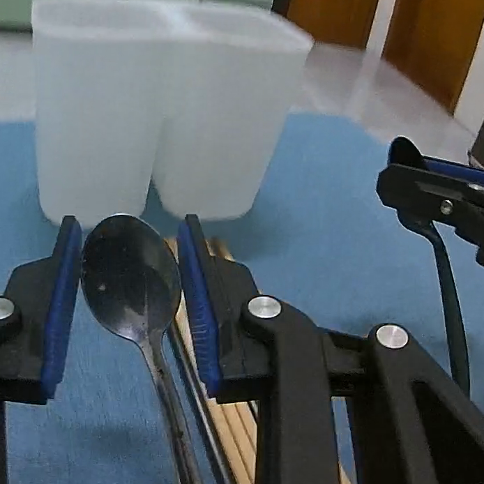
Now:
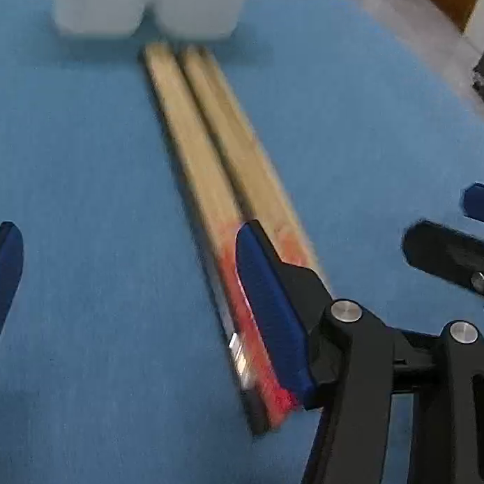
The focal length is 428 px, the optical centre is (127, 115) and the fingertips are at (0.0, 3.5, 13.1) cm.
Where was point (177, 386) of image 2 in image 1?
out of view
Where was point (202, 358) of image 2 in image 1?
out of view
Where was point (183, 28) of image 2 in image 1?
[194, 211]
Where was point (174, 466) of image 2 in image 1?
out of view
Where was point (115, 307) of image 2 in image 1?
out of view
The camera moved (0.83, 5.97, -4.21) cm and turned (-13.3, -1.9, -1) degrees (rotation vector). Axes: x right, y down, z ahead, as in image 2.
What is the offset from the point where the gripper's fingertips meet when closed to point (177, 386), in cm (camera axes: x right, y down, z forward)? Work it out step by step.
In image 1: out of view, so can't triangulate
Depth: about 13.7 cm
Right of the camera: about 1.9 cm
Down from the camera: about 10.2 cm
From the fingertips = (right, down, depth) - fingertips = (1.9, 10.2, 13.7) - (0.0, 3.5, 13.1) = (1.9, 6.7, 0.6) cm
Between the fingers? no
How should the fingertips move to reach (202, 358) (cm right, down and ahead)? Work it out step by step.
In image 1: out of view, so can't triangulate
Depth: about 14.6 cm
Right of the camera: about 2.9 cm
Down from the camera: about 9.5 cm
From the fingertips = (right, down, depth) - fingertips = (2.9, 9.5, 14.6) - (0.0, 3.5, 13.1) = (2.9, 6.0, 1.5) cm
Between the fingers? no
